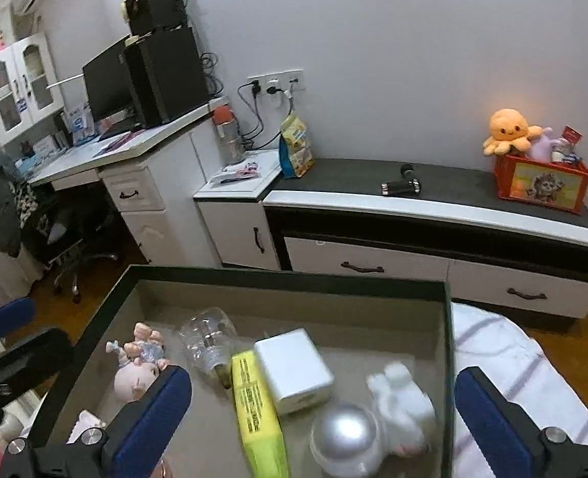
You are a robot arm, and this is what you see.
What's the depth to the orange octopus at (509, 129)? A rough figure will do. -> 30 inches
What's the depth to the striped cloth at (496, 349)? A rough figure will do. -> 8 inches
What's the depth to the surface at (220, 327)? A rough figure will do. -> 9 inches
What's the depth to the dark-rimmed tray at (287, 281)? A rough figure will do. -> 9 inches
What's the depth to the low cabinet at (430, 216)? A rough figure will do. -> 34 inches
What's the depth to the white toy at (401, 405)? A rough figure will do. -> 5 inches
